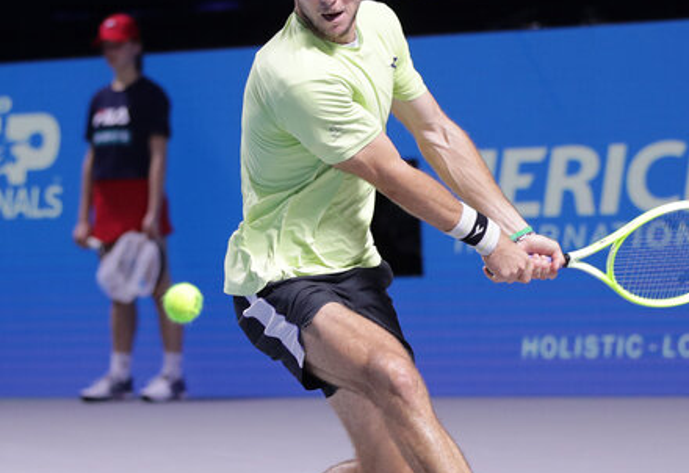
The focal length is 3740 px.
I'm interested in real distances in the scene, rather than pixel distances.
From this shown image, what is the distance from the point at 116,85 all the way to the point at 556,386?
9.44 ft

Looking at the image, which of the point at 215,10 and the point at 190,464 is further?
the point at 215,10

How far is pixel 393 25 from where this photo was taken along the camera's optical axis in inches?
368

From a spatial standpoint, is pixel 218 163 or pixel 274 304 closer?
pixel 274 304

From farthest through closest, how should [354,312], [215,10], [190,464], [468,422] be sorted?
[215,10] → [468,422] → [190,464] → [354,312]

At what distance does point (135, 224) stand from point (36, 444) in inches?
133

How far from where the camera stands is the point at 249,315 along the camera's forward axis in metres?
9.17

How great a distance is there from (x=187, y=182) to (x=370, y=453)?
1126 centimetres

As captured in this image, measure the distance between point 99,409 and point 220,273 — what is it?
3.80ft

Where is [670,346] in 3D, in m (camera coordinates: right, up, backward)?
(1.61, -0.54, -18.44)

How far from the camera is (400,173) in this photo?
8574mm

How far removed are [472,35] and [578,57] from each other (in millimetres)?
639

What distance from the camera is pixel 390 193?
865 cm

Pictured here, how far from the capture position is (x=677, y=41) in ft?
60.8

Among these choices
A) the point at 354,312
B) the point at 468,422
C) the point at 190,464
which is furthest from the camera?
the point at 468,422

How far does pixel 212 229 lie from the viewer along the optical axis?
65.9ft

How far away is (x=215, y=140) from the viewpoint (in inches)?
794

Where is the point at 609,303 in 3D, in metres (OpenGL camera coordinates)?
(1.32, -0.33, -18.59)

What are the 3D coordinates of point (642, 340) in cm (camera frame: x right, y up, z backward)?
(148, -52, -1854)

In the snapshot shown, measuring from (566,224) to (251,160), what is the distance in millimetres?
9697

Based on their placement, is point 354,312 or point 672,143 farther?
point 672,143

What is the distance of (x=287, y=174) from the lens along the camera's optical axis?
9.05 metres

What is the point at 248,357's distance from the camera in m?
20.1
